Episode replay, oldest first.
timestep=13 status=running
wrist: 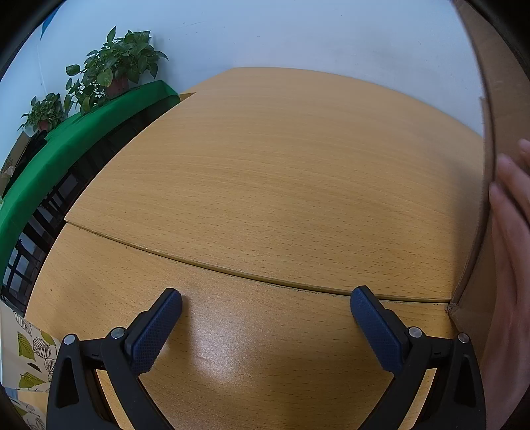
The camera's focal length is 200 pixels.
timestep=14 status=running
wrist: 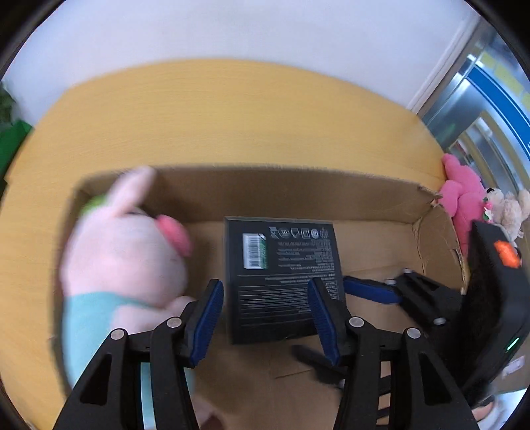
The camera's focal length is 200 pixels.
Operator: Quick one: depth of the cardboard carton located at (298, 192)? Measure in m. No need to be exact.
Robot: 0.20 m
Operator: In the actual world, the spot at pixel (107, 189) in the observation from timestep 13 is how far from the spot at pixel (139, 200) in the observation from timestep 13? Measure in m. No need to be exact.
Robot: 0.07 m
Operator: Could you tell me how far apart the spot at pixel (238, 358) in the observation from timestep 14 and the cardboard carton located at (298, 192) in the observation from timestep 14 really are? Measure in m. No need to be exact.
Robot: 0.17 m
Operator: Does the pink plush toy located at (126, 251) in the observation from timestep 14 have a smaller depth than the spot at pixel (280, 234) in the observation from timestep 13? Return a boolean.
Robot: true
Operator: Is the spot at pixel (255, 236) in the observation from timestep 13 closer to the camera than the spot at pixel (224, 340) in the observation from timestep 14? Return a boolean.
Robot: true
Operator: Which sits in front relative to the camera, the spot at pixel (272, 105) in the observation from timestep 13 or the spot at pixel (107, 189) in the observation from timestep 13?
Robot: the spot at pixel (107, 189) in the observation from timestep 13
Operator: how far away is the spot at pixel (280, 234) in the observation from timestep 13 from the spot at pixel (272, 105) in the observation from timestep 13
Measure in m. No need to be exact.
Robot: 0.26 m
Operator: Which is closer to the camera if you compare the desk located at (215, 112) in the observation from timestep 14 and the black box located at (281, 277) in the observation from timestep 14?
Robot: the black box
